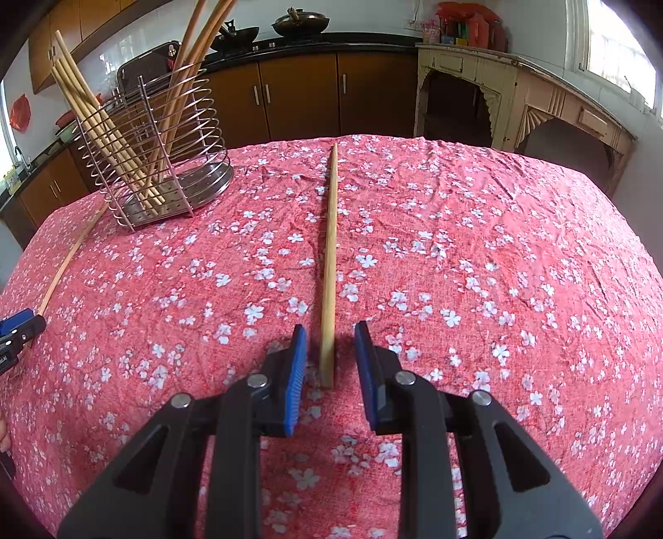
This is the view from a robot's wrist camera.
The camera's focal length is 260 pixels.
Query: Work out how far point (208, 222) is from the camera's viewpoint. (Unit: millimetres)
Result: Estimated at 195 mm.
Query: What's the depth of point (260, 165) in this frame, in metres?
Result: I'd estimate 0.253 m.
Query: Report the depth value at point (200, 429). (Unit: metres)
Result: About 0.059 m.
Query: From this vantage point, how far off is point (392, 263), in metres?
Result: About 0.159 m.
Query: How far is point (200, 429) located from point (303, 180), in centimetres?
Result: About 21.3 cm, straight-line.
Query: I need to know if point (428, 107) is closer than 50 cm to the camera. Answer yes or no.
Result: no
